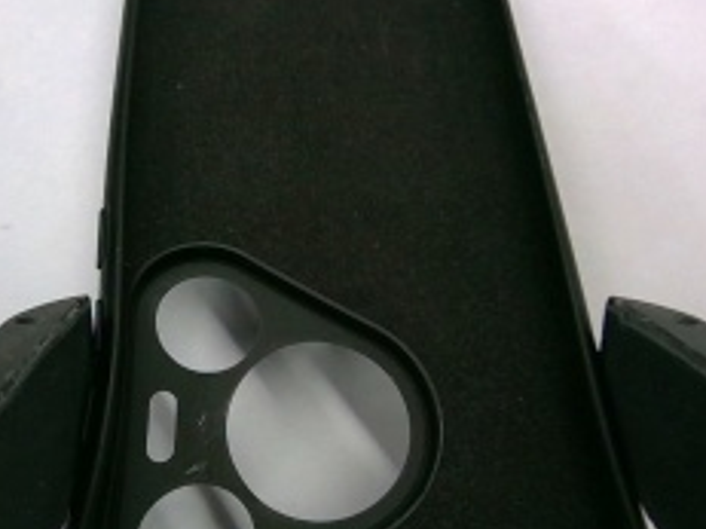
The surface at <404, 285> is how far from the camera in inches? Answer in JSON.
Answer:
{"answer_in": 3.8}
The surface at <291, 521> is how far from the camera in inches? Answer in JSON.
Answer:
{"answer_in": 3.3}
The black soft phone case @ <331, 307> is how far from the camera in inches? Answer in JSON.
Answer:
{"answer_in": 3.7}
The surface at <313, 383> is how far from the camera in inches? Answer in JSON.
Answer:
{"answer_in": 4.7}
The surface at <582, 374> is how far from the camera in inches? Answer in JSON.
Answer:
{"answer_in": 3.7}
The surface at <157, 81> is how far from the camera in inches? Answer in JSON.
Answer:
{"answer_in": 4.8}
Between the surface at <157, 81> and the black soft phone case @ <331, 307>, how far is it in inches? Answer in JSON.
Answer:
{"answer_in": 2.3}
